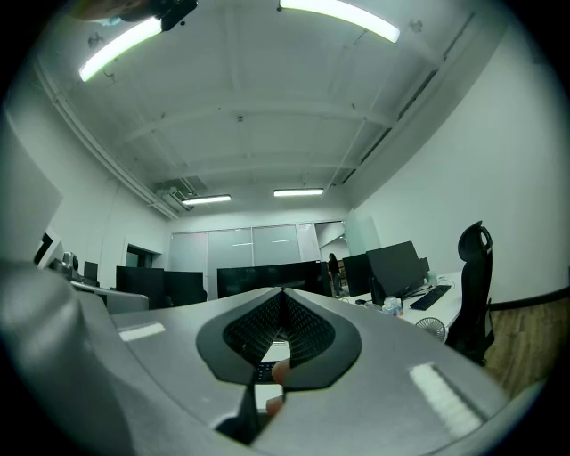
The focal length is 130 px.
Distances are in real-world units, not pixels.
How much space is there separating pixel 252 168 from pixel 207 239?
6.781 ft

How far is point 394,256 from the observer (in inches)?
34.08

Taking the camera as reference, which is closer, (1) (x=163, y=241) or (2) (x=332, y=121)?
(2) (x=332, y=121)

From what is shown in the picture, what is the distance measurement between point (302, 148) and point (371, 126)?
1558 mm

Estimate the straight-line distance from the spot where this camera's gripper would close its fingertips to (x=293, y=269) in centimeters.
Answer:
66.6

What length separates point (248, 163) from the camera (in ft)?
9.03

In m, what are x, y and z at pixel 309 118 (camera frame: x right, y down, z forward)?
(0.416, -1.875, 2.031)

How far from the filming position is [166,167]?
236.4 centimetres

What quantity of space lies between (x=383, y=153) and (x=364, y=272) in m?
2.66

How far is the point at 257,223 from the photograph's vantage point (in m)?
3.40

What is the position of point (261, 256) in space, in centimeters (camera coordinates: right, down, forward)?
(-59.6, 78.5, 312.9)

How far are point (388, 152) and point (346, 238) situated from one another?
2.30 metres

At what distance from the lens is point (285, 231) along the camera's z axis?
340.3 cm

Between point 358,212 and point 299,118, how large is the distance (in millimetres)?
2692

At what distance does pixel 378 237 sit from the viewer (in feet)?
8.75

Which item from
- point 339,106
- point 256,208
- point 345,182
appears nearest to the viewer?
point 339,106

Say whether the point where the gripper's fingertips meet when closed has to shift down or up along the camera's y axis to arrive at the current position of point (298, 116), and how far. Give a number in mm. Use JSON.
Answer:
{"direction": "up", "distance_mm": 1920}

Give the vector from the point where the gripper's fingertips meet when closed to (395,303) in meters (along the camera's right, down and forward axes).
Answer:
(0.564, 0.354, 0.401)

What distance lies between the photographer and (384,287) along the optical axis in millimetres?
740

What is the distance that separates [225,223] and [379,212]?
372.2 centimetres

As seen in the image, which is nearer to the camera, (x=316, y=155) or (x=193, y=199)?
(x=193, y=199)

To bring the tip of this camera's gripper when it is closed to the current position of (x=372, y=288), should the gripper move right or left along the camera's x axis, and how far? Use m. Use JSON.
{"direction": "right", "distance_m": 0.682}

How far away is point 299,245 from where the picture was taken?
3296 millimetres

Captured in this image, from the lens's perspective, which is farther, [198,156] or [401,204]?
[198,156]

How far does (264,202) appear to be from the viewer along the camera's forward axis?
3.61m

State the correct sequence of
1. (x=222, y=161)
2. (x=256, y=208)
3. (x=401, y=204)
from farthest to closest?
1. (x=256, y=208)
2. (x=222, y=161)
3. (x=401, y=204)

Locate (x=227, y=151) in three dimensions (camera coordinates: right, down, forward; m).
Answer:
(-1.231, -1.501, 2.488)
